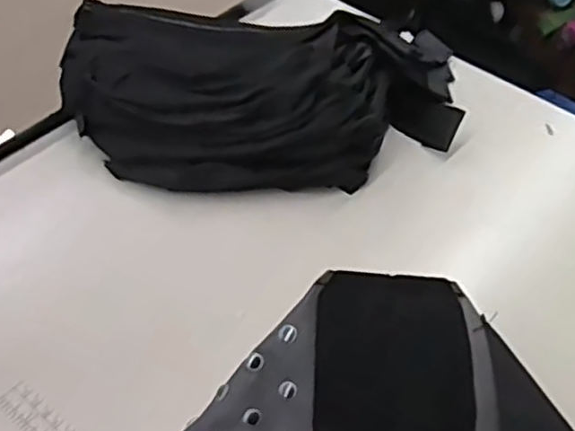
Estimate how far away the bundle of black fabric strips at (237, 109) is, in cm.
56.9
